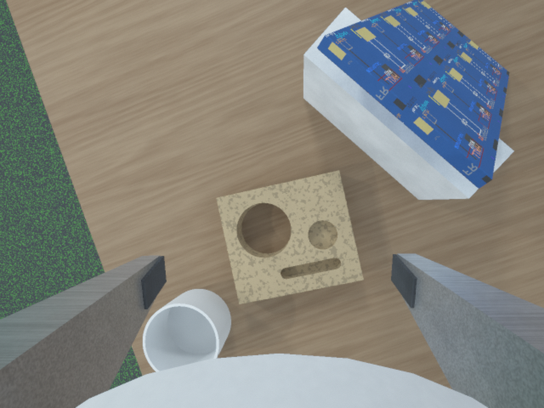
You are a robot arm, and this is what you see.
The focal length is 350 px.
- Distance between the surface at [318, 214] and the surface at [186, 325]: 6 inches
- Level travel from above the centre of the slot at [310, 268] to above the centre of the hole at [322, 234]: 1 inch
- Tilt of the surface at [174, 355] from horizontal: 89°
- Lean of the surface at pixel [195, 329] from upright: 90°
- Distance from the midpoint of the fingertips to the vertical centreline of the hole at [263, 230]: 1 inch
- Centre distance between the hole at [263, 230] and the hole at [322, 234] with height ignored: 2 inches
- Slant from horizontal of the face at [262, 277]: 0°
